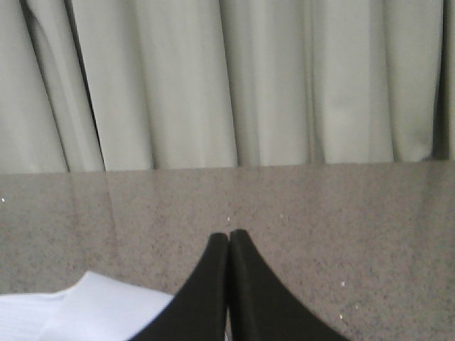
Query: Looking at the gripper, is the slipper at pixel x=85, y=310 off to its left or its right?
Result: left
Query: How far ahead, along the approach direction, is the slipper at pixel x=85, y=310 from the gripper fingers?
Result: around 10 cm
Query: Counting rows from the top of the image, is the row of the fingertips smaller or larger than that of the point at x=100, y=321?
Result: smaller
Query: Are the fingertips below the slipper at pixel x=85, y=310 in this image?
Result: no
